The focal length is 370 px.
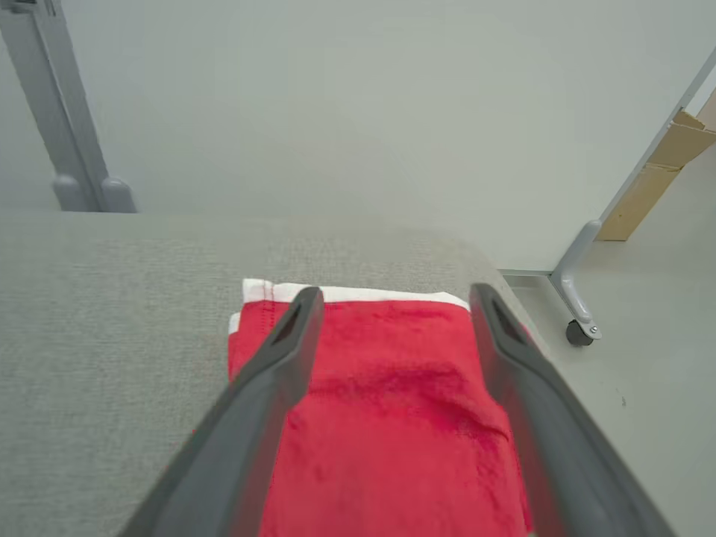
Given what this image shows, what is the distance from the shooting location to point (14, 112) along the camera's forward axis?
20.85 inches

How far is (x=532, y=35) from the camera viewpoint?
54.6 cm

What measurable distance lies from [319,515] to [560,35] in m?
0.703

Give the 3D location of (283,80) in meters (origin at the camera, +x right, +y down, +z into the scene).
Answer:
(-0.110, -0.278, 0.550)

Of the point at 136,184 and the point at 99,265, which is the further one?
the point at 136,184

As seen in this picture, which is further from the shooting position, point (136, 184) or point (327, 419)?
point (136, 184)

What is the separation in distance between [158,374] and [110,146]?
503 millimetres

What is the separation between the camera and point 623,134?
697 mm

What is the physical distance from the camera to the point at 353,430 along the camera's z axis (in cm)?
20.4

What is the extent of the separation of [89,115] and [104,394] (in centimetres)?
50.3

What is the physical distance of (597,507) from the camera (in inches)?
2.01

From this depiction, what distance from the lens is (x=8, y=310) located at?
0.806 ft

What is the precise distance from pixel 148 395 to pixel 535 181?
0.770 m

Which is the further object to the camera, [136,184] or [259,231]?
[136,184]

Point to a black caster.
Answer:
(579, 334)

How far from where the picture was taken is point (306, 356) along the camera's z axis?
0.091 meters

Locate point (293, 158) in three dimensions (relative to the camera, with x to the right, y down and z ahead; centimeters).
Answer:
(-10.9, -18.8, 63.8)

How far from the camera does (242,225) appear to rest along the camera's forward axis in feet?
1.179
